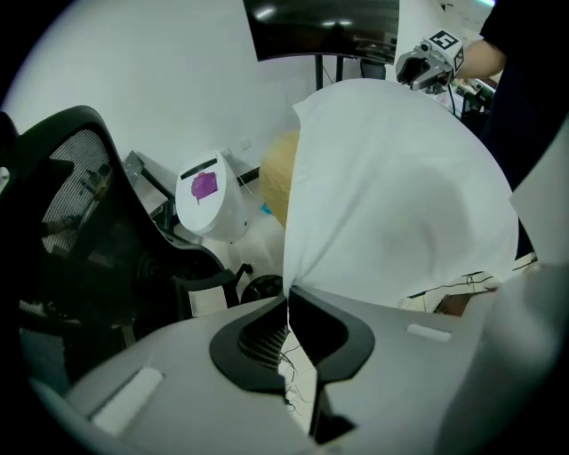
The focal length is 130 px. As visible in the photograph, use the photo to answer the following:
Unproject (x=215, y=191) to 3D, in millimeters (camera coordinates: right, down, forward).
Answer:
(-402, -185, 710)

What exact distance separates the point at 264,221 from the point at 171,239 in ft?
2.38

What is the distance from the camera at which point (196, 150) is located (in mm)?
849

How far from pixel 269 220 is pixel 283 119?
2.977ft

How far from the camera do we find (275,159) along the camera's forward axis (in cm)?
37.9

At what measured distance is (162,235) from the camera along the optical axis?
0.28 metres

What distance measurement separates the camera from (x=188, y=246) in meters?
0.41

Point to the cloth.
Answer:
(401,177)

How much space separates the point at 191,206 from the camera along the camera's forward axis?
68.4 centimetres

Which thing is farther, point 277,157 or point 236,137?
point 236,137

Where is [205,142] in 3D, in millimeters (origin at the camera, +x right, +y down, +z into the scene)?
(-611, -621, 847)

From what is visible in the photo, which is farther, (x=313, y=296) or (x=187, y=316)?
(x=187, y=316)

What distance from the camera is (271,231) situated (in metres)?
1.07

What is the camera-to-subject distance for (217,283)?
38.0cm

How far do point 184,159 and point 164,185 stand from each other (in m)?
0.30

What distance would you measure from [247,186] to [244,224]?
1.536 feet

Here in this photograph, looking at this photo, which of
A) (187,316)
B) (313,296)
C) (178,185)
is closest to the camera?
(313,296)

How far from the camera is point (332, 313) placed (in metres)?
0.07
